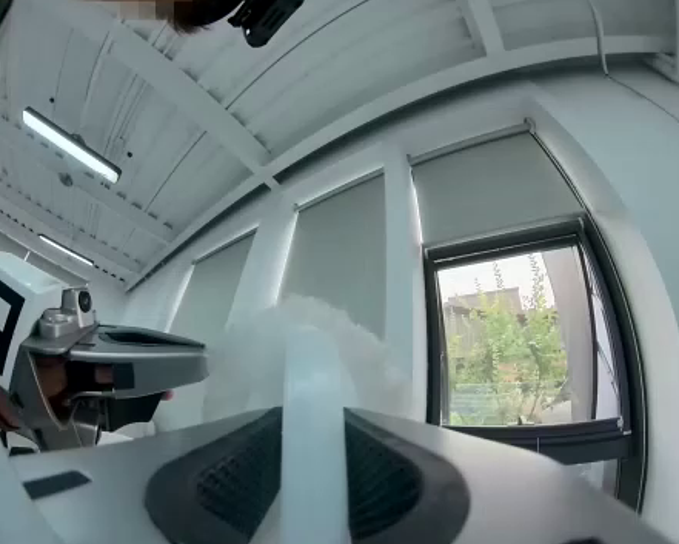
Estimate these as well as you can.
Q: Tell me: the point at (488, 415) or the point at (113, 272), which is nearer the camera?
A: In the comparison between the point at (488, 415) and the point at (113, 272), the closer to the camera is the point at (488, 415).
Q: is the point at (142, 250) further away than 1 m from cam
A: Yes
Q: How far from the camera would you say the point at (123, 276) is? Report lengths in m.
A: In this image, the depth of the point at (123, 276) is roughly 3.36 m.
